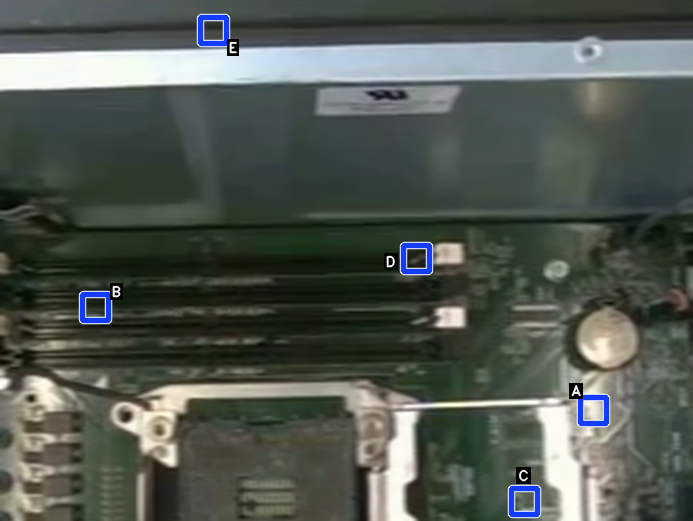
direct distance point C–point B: 157 millimeters
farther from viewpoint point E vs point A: point A
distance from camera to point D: 301 millimeters
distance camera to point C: 295 millimeters
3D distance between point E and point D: 155 millimeters
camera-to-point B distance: 292 millimeters
